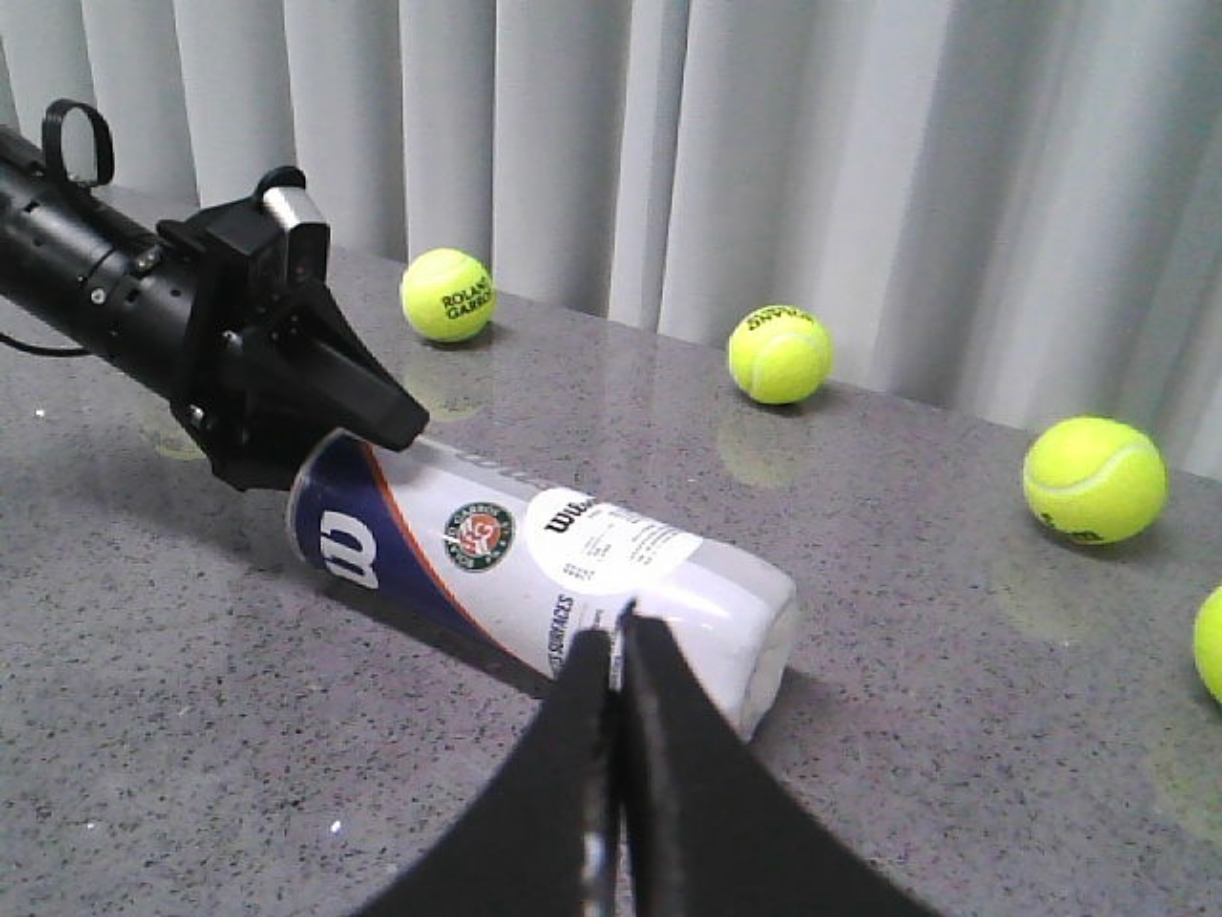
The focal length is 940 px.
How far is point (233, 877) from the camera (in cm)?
29.8
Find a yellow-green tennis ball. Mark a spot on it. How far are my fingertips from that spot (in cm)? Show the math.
Where the fingertips would meet: pixel (628, 694), depth ≈ 11.7 cm
Yellow-green tennis ball: pixel (1093, 472), depth ≈ 48.1 cm
Forward = object depth − fingertip depth = 48.1 − 11.7 = 36.4 cm
Right of the fingertips ≈ 24.5 cm
Down from the fingertips ≈ -1.3 cm
Total distance = √(forward² + right² + down²) = √(36.4² + 24.5² + (-1.3)²) = 43.9 cm
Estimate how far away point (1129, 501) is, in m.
0.479
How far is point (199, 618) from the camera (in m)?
0.405
